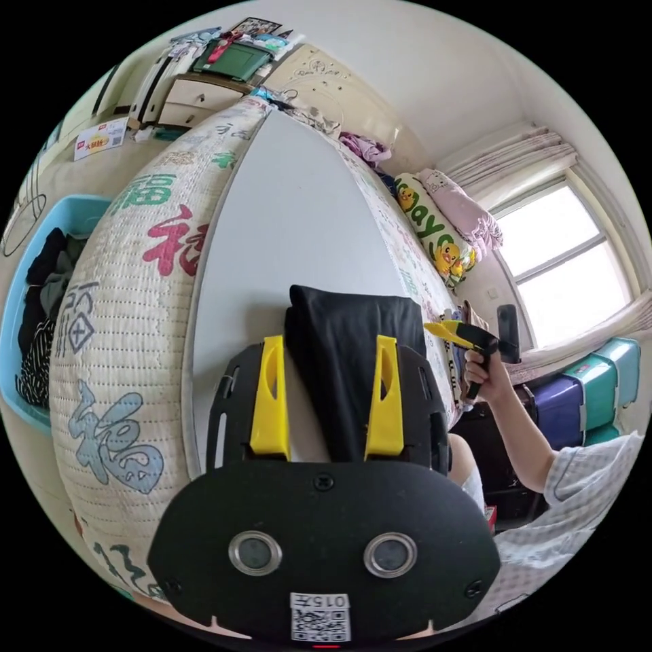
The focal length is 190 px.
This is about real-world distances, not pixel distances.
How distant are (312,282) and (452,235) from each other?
1.313 meters

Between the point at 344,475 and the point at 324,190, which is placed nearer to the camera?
the point at 344,475

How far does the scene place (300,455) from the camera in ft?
0.503

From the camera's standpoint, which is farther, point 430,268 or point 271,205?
point 430,268

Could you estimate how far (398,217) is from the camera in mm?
1001

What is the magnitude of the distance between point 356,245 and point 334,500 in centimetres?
44.6

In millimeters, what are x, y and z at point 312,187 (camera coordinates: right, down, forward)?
(-38, -353, 386)

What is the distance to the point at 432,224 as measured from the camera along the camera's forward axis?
44.06 inches

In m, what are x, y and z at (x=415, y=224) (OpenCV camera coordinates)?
(0.674, -0.828, 1.239)

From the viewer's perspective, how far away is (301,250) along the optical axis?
273 mm

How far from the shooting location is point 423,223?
3.865 feet

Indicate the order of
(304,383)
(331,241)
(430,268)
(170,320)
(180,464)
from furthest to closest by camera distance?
(430,268), (331,241), (304,383), (170,320), (180,464)

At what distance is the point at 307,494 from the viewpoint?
1.66 inches

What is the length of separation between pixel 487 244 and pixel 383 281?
136.7 centimetres

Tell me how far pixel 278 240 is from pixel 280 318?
0.125m

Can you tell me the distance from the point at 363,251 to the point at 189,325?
0.392m

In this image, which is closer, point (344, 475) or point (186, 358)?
point (344, 475)

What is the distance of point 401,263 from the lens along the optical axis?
63.0 cm

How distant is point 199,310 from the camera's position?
0.145 meters

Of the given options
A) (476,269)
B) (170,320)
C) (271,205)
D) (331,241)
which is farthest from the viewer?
(476,269)

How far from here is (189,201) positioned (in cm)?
17.5

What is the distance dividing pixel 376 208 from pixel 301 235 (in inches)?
25.60

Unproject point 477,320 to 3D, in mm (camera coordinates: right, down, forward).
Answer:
(654, -54, 688)
